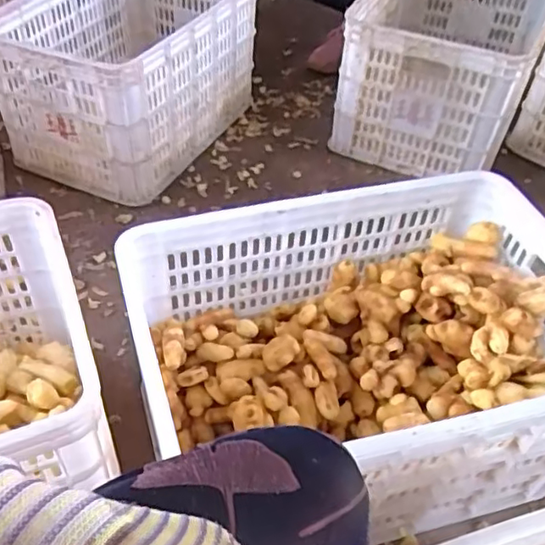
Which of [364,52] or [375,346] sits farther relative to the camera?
[364,52]

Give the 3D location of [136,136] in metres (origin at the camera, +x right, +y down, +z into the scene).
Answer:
(-0.241, -0.239, 1.081)

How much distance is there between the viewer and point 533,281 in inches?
30.16

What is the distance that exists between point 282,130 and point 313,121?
0.10 meters

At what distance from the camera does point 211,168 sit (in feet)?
4.32

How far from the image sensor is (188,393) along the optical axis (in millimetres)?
794

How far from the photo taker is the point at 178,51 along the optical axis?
1126 millimetres

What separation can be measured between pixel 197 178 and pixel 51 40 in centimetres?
41.2

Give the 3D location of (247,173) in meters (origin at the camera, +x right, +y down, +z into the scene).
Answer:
(-0.054, -0.210, 1.311)

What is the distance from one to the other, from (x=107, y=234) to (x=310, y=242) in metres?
0.47

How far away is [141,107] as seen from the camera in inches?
42.80

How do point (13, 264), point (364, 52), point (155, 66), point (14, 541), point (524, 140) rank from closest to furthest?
point (14, 541)
point (13, 264)
point (155, 66)
point (364, 52)
point (524, 140)

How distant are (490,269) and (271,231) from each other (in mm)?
291

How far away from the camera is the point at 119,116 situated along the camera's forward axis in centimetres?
107.1

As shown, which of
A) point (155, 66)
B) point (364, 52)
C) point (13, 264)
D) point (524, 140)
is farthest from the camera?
point (524, 140)

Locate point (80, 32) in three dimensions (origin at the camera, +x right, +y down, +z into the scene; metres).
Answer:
(-0.415, -0.515, 1.328)

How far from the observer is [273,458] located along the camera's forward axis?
38.9cm

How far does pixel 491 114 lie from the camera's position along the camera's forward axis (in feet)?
3.83

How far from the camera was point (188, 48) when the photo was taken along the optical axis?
1158 millimetres

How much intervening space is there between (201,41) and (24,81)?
343mm

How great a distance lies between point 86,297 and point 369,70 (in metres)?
0.70

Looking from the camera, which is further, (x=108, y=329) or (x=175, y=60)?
(x=175, y=60)

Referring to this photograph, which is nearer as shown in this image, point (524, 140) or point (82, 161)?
point (82, 161)
